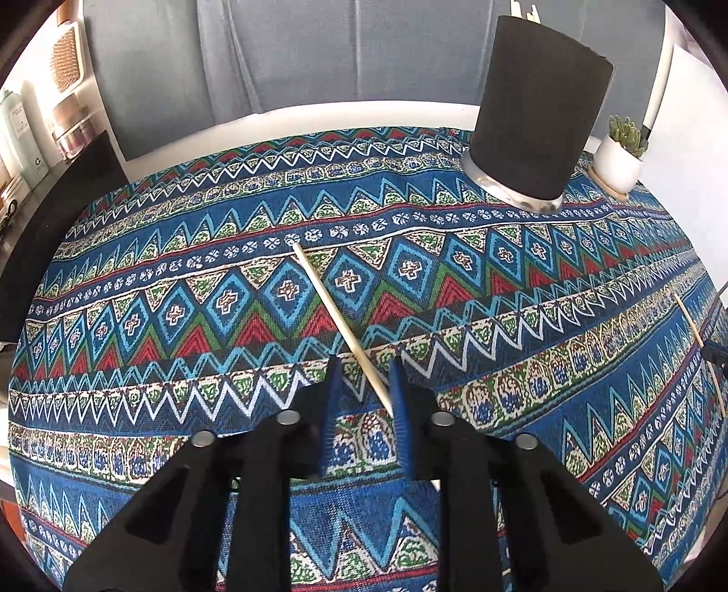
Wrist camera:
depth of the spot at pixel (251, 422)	11.4cm
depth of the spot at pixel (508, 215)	20.2cm
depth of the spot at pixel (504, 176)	20.7cm
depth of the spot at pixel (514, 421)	11.6cm
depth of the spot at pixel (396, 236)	18.0cm
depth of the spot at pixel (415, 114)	36.4cm
